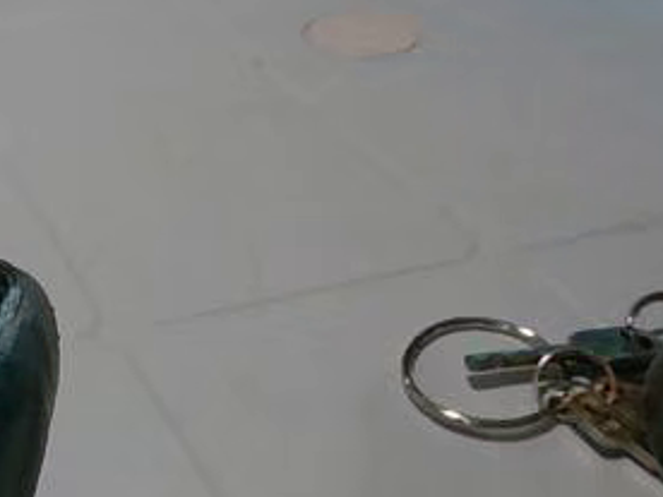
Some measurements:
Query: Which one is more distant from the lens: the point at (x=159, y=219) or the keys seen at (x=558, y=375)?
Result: In terms of distance to the camera, between the point at (x=159, y=219) and the keys seen at (x=558, y=375) the larger belongs to the point at (x=159, y=219).
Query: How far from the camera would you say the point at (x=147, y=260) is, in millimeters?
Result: Relative to the camera, the point at (x=147, y=260) sits at a depth of 262 millimeters.
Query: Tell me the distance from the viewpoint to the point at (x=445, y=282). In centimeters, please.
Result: Measured from the camera, the point at (x=445, y=282) is 25.8 centimeters away.
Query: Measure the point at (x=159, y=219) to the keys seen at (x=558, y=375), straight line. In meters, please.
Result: The 3D distance between the point at (x=159, y=219) and the keys seen at (x=558, y=375) comes to 0.121 meters.
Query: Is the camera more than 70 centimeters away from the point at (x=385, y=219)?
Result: No.
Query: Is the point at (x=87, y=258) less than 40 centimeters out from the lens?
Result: Yes.
